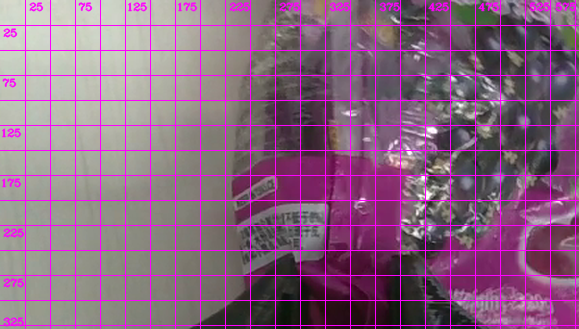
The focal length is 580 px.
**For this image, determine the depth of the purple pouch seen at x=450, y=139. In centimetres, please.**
14.7 cm

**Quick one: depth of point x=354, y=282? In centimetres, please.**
12.5 cm

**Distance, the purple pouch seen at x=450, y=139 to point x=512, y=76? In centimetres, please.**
3.1 cm

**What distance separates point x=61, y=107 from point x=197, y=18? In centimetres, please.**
5.1 cm

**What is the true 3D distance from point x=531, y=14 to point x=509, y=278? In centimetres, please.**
7.9 cm

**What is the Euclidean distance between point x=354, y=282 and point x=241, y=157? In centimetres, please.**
4.1 cm

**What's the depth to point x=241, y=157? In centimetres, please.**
14.2 cm

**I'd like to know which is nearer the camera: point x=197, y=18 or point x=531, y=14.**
point x=531, y=14

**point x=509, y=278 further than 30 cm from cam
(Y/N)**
N

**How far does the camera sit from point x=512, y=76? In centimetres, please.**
15.9 cm

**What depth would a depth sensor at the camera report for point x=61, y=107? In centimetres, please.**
16.5 cm

